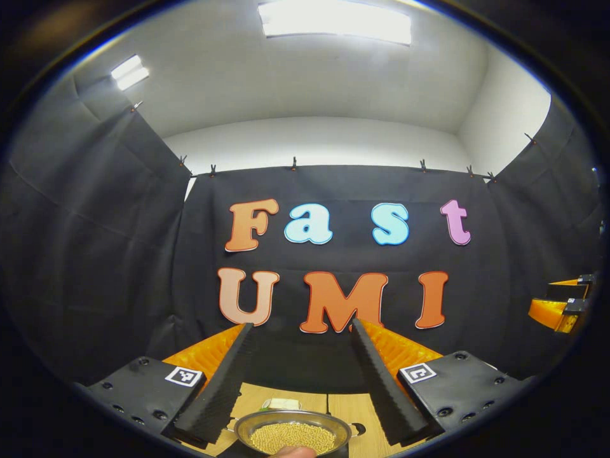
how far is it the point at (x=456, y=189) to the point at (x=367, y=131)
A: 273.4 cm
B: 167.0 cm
B

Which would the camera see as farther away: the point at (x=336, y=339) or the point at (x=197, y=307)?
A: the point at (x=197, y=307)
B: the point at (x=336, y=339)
A

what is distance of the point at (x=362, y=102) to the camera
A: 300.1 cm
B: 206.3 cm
B

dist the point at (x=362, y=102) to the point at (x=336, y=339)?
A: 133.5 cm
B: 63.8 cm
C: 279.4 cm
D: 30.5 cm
C

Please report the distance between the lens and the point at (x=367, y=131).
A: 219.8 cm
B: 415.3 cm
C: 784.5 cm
A

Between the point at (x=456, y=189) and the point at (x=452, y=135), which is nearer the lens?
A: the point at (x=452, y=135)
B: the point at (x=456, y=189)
B

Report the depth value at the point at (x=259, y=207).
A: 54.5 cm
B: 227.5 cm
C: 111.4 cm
C

